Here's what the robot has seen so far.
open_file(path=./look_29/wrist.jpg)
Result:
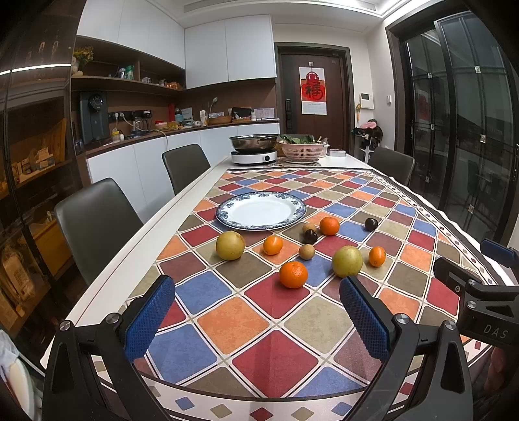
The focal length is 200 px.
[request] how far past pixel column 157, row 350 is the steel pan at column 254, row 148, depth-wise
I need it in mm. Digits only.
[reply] 771
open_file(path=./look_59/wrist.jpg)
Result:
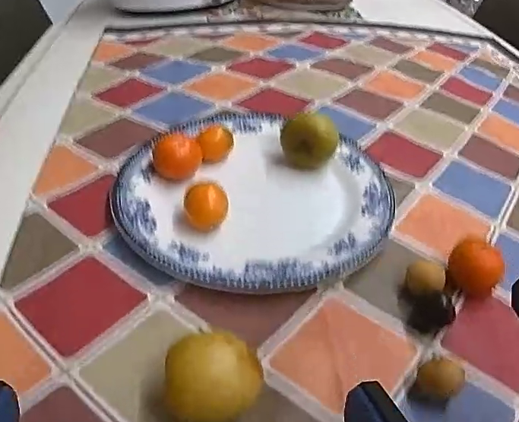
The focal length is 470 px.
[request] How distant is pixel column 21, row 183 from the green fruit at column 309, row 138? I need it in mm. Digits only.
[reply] 252
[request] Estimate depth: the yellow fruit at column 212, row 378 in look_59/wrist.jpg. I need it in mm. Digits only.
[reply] 198
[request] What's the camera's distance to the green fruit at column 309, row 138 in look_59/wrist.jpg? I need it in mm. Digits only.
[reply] 372
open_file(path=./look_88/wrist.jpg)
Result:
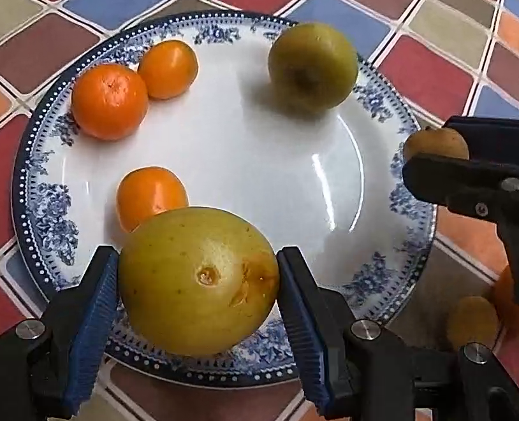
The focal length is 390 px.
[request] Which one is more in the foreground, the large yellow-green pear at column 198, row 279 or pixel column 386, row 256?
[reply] large yellow-green pear at column 198, row 279
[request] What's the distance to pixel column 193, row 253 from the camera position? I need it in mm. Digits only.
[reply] 97
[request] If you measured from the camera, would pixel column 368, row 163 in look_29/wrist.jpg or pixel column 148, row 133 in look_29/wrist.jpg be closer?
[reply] pixel column 368, row 163 in look_29/wrist.jpg
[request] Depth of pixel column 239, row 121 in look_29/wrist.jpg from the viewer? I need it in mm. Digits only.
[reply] 2023
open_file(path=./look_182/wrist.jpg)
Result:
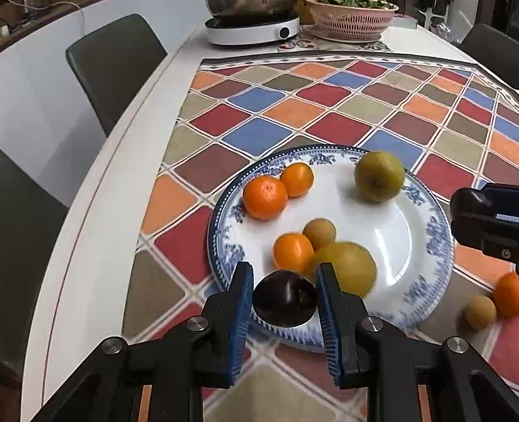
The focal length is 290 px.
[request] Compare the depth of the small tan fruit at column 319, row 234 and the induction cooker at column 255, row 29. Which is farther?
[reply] induction cooker
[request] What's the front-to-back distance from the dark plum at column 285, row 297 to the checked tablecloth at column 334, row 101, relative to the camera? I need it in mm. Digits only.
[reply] 290
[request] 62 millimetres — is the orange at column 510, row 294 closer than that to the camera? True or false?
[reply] False.
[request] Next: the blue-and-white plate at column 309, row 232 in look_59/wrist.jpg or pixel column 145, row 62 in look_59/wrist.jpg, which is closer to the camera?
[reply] blue-and-white plate at column 309, row 232 in look_59/wrist.jpg
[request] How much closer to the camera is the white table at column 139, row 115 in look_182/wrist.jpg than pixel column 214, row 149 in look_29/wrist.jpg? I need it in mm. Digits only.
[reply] 1659
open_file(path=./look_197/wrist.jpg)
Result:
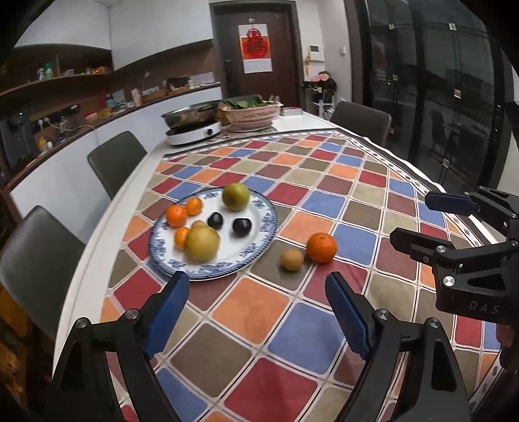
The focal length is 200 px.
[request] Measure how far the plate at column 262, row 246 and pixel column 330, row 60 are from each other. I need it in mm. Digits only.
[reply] 2383
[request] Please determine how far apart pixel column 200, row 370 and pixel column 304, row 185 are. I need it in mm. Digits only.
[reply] 365
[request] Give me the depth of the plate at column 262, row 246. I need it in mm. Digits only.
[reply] 265
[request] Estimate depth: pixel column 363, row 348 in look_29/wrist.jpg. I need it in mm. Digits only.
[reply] 165
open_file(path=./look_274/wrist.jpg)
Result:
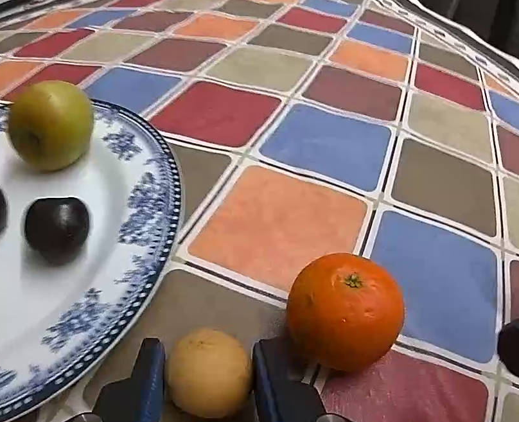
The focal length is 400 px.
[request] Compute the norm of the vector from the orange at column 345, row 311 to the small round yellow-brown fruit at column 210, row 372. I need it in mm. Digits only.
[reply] 45
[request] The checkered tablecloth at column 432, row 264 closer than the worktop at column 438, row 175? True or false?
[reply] True.
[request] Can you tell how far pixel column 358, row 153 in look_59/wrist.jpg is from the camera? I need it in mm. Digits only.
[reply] 400
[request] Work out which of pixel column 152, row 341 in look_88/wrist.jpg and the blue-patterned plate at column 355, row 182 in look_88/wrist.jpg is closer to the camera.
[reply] pixel column 152, row 341 in look_88/wrist.jpg
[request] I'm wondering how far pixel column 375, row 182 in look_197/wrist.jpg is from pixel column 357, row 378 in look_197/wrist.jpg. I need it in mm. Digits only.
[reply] 388
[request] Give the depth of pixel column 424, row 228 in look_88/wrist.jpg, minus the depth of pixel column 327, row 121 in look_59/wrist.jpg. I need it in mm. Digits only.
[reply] -201
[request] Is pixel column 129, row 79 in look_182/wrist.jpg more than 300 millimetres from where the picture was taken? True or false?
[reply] True.
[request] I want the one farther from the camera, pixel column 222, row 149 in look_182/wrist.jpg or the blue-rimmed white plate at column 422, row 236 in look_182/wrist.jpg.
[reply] pixel column 222, row 149 in look_182/wrist.jpg
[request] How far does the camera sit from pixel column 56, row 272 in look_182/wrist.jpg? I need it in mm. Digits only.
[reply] 246
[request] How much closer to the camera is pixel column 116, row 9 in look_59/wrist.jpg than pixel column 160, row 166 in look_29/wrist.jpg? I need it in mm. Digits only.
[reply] 456
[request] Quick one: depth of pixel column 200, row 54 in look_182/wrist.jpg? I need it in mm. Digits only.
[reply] 616
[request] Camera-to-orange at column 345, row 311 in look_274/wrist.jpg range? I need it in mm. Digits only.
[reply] 116
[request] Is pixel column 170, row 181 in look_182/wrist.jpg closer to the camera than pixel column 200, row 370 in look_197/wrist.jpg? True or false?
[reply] False.
